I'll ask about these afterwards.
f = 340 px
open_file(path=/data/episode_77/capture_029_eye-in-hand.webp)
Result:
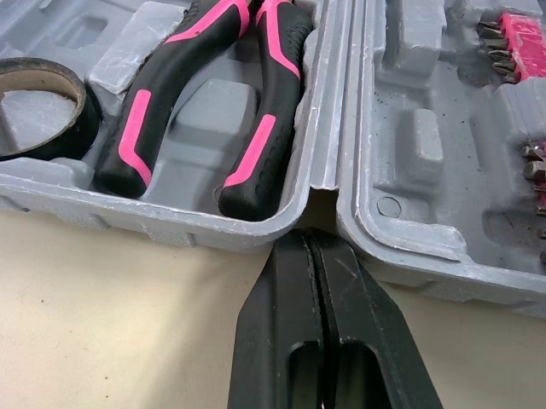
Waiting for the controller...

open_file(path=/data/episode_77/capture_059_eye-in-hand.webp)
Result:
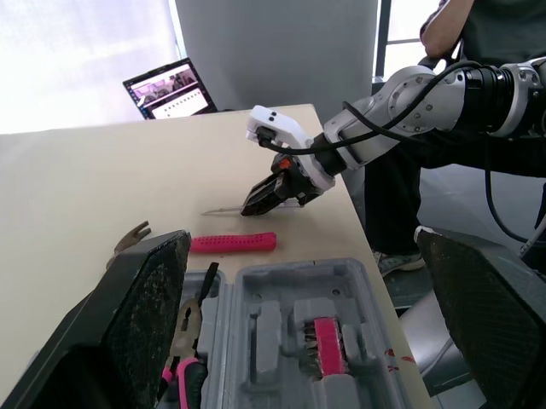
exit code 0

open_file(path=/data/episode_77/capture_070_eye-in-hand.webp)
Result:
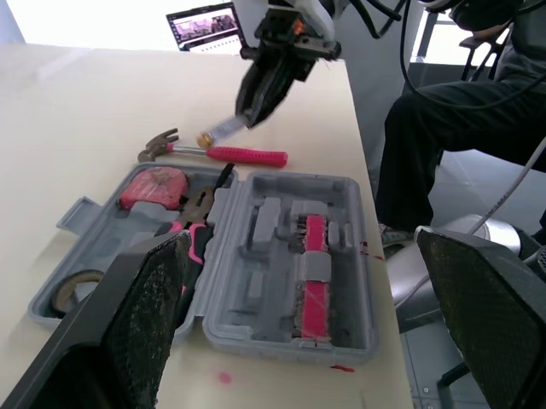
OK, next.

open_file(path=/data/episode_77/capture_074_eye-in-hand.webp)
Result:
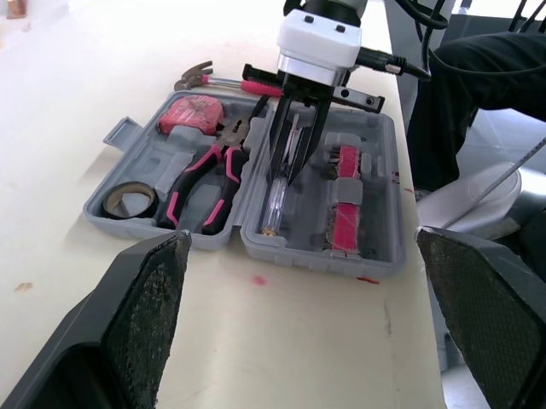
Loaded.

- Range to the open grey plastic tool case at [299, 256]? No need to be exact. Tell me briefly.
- 231 millimeters.
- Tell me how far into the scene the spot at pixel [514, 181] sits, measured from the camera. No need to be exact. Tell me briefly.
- Depth: 380 millimeters.
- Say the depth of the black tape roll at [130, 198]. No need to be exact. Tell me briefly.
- Close to 267 millimeters.
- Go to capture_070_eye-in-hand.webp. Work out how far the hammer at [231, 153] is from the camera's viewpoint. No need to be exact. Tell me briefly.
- The hammer at [231, 153] sits about 403 millimeters away.
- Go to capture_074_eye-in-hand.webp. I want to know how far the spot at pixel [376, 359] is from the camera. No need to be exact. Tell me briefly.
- Depth: 204 millimeters.
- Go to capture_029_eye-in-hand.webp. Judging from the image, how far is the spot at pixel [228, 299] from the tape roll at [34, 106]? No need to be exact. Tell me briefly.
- ~85 millimeters
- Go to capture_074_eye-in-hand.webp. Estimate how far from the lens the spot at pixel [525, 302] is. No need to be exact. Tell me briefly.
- 61 millimeters or so.
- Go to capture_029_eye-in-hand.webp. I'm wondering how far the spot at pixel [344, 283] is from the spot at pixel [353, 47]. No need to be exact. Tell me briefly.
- Somewhere around 86 millimeters.
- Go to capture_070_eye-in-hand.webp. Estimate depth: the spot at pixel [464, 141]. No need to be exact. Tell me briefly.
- Close to 1006 millimeters.
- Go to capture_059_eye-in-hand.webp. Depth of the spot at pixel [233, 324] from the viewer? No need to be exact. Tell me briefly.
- Roughly 263 millimeters.
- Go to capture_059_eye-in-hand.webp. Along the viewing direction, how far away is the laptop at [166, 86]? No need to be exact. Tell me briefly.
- The depth is 975 millimeters.
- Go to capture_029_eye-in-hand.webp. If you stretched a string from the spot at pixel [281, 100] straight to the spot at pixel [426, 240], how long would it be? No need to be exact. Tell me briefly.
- Close to 59 millimeters.
